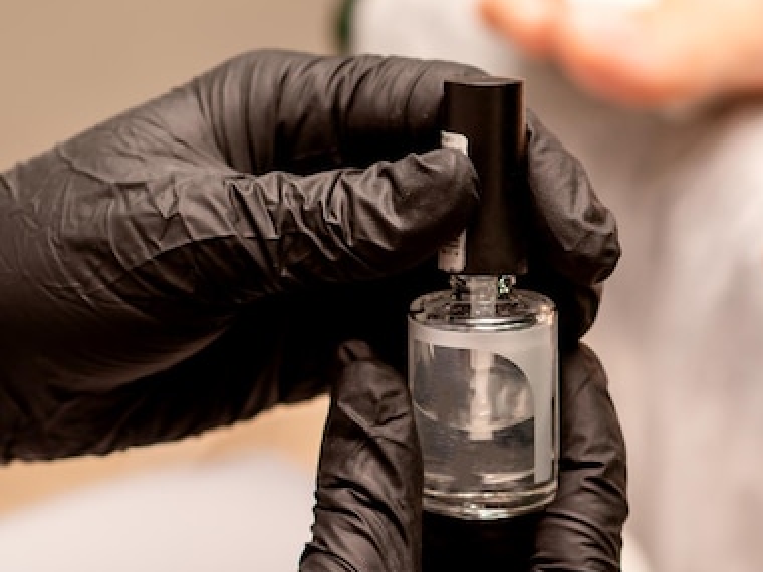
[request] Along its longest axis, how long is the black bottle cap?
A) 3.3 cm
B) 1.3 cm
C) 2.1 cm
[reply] A
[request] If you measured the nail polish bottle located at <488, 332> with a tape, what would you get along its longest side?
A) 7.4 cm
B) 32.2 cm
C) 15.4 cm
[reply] A
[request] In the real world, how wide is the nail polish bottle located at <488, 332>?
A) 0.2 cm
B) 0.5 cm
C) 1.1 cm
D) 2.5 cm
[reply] D
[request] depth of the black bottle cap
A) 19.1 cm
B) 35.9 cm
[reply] B
